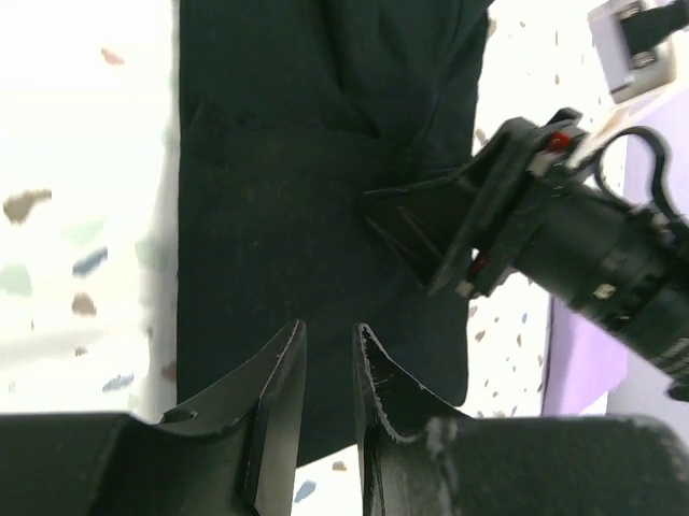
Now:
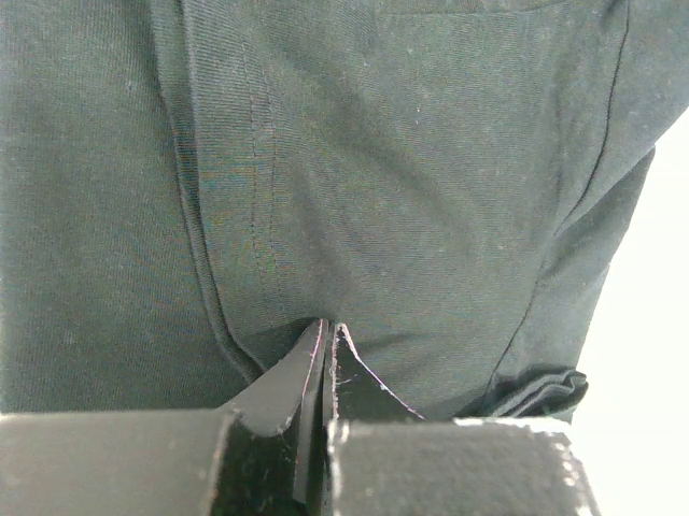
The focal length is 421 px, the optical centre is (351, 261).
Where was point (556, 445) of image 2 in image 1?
on the gripper
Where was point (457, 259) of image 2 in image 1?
hidden
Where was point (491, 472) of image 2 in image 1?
on the gripper
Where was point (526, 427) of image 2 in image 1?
on the gripper
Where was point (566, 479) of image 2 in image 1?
on the gripper
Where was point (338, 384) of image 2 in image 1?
on the gripper
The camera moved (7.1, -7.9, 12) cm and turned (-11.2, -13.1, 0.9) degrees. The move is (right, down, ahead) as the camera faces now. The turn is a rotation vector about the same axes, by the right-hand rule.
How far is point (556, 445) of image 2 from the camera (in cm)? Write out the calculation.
Match in image 1: it moves with the camera, so can't triangulate
Depth: about 3.2 cm
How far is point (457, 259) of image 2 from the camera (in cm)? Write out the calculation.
Match in image 1: hidden, so can't triangulate
Depth: about 16.9 cm
